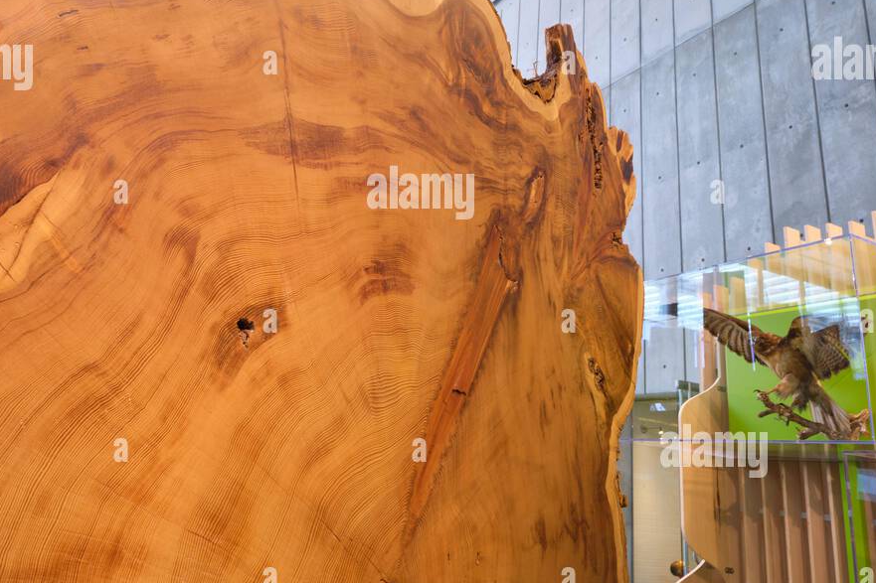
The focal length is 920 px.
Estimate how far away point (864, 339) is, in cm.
206.7
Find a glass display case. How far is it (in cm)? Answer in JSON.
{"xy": [826, 350], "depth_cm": 210.0}
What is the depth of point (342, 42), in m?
1.333
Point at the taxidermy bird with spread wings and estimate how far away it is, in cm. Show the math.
Pixel: (794, 371)
Edges: (705, 309), (861, 433)
Apparent span = √((861 − 705)² + (433 − 309)²) = 199 px
True span ≈ 46.3 cm
Depth = focal length × true span ÷ apparent span = 920 × 46.3 ÷ 199 = 214.1 cm
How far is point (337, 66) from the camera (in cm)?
132.2
